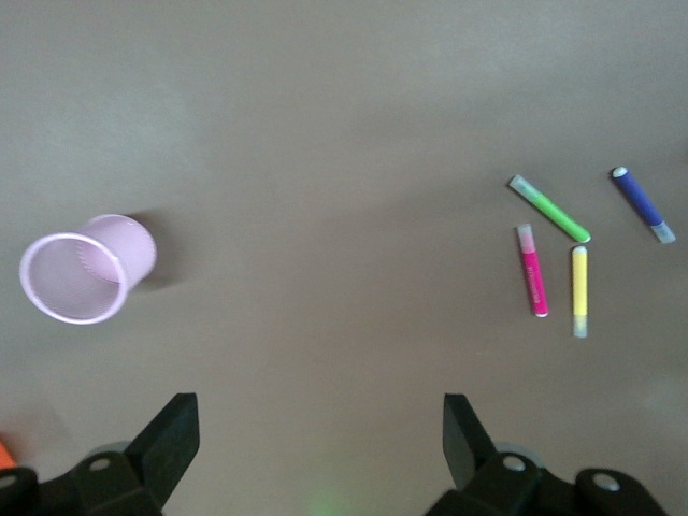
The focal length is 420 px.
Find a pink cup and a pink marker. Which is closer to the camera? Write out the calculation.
Pink cup: at (77, 274), depth: about 44.7 cm
Pink marker: at (531, 266), depth: about 53.4 cm
Comparison: 44.7 < 53.4
Closer: pink cup
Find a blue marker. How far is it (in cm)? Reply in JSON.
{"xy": [621, 176], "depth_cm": 51.0}
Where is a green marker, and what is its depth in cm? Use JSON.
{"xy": [550, 210], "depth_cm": 51.2}
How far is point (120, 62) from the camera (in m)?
0.418
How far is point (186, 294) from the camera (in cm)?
50.1
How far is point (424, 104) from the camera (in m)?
0.465
